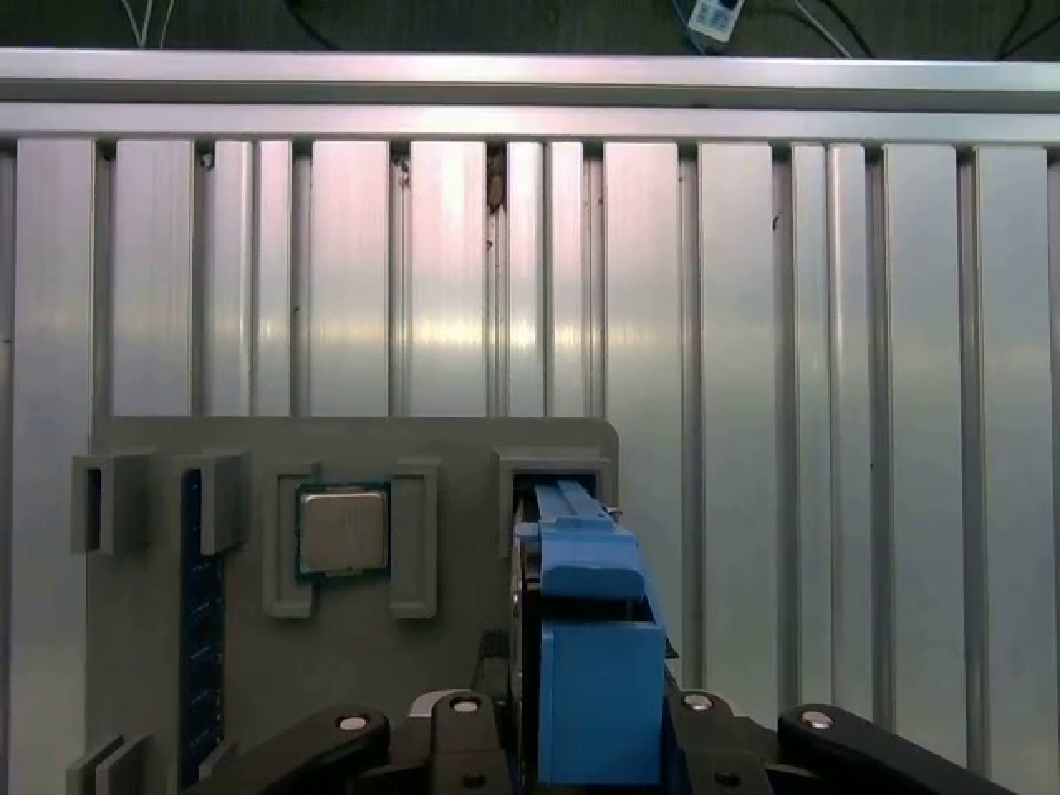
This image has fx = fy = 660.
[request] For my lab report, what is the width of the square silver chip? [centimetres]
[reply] Somewhere near 3.2 centimetres.
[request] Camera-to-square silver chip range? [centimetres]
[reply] It's roughly 24.9 centimetres from the lens.
